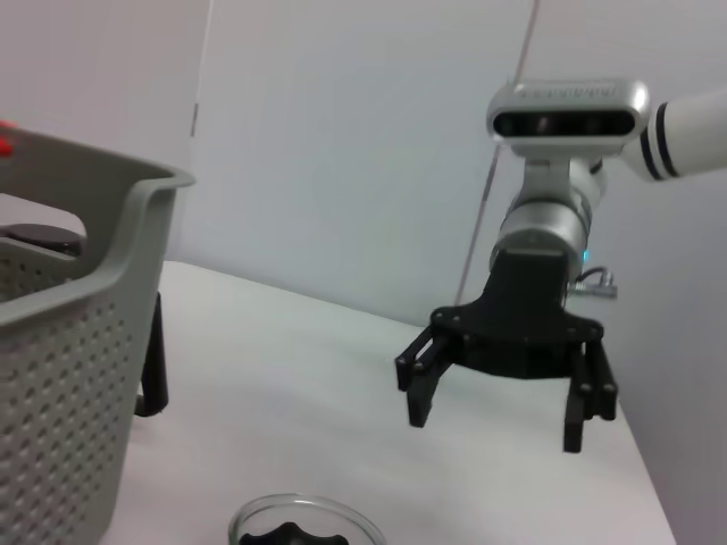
Query: What's the distance to the spot at pixel 283,416 from the camera position, in cm?
Result: About 54.7 centimeters from the camera.
Query: Farther one, the spot at pixel 312,368 or the spot at pixel 266,269?
Result: That's the spot at pixel 266,269.
Query: how far away is the spot at pixel 617,355 from the camera in this shot
Answer in cm.
Result: Depth: 85.6 centimeters.
Query: In this picture, how far from the camera is the spot at pixel 318,183, in cm?
Result: Close to 87.7 centimeters.
Query: Looking at this photo, what's the depth of the spot at pixel 412,300, in cm?
Result: The depth is 88.6 centimeters.
Query: Depth of the spot at pixel 707,258 from the viewer, in cm?
Result: Approximately 81.0 centimeters.
